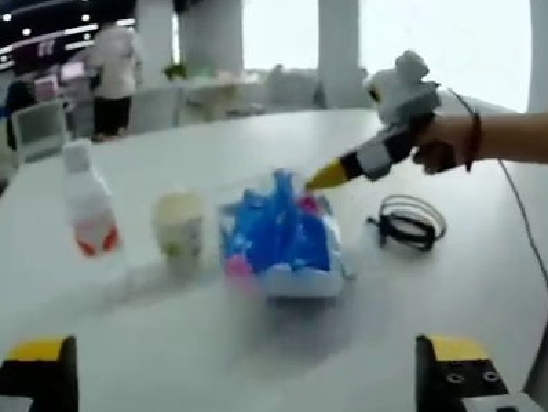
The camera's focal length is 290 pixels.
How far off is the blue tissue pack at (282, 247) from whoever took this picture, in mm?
255
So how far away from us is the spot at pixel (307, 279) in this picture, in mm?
242
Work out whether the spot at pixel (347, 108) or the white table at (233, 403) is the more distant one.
spot at pixel (347, 108)
